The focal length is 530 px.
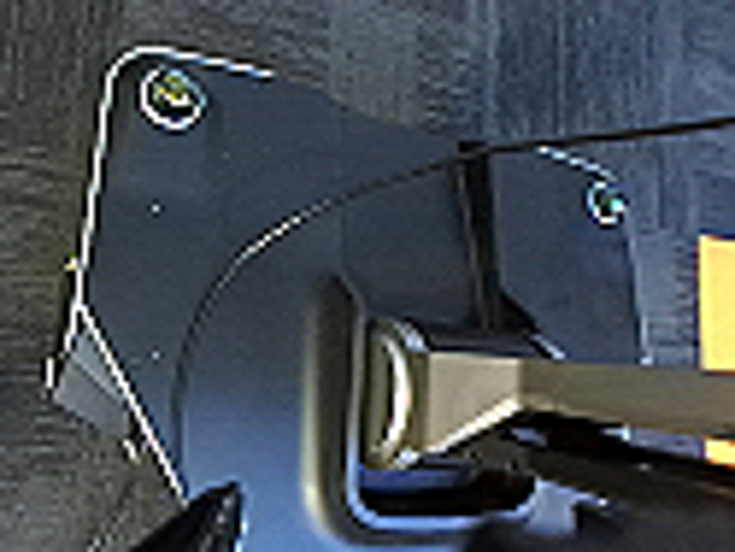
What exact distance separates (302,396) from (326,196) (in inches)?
7.75

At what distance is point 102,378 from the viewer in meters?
0.39

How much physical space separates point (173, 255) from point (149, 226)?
3.1 centimetres

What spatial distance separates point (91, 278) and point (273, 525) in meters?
0.24

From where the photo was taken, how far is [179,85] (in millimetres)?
458

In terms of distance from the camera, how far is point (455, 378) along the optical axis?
1.274 feet

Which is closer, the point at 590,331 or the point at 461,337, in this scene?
the point at 461,337

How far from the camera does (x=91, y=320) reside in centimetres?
38.5

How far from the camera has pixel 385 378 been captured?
0.43 m

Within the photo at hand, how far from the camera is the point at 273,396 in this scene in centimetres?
43.9

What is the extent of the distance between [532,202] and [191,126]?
412 mm

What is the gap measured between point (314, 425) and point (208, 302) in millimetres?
139

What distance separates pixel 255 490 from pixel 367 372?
132 mm

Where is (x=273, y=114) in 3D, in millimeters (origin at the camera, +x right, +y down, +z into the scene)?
(-94, -160, 518)

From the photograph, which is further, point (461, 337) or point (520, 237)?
point (520, 237)

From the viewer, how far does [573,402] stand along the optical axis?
12.83 inches

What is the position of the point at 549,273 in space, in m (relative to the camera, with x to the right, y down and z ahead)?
(0.212, -0.003, 0.647)

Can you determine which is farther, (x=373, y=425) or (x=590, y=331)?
(x=590, y=331)

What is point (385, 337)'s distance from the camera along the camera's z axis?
17.42 inches

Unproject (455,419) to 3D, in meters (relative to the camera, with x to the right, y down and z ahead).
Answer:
(0.062, 0.104, 0.385)

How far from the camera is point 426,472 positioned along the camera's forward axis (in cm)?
52.9
